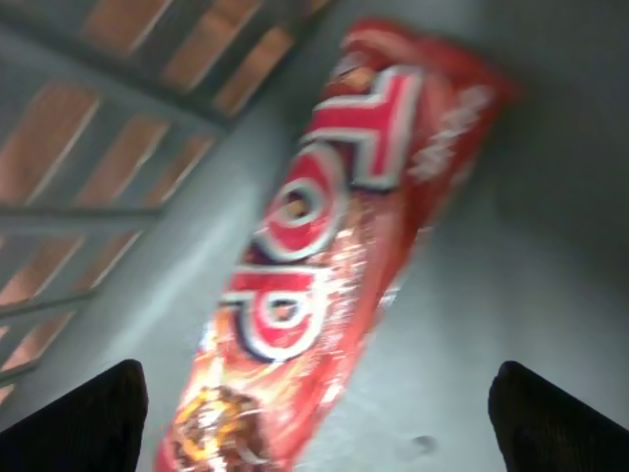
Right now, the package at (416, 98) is 74 millimeters from the gripper tips.
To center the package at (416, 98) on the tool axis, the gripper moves 27 millimeters right and 55 millimeters up.
